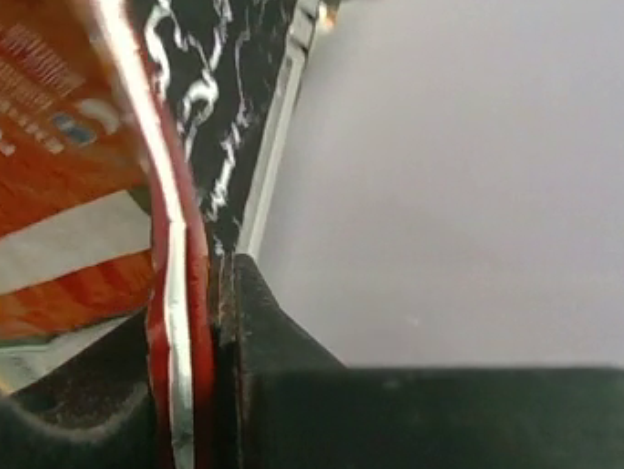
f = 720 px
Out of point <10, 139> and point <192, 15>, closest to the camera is point <10, 139>.
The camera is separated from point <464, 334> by 410 millimetres.
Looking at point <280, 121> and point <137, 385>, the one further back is point <280, 121>.
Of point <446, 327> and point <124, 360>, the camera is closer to point <124, 360>.
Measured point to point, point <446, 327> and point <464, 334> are 12 millimetres apart.
